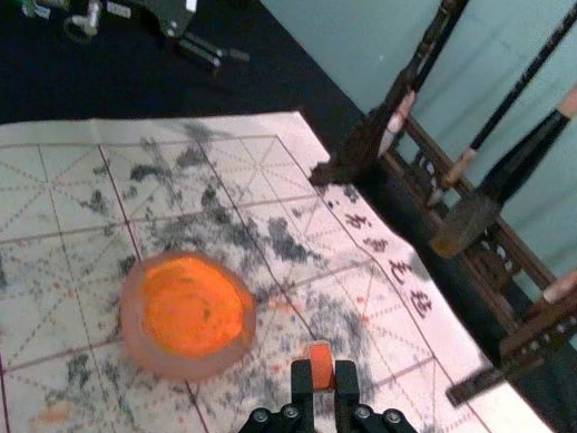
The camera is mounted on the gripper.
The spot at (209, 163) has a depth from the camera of 449 millimetres.
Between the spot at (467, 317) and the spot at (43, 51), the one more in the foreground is the spot at (467, 317).
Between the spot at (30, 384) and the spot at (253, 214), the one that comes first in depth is the spot at (30, 384).
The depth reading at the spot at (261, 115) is 538 millimetres.
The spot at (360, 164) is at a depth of 471 millimetres.
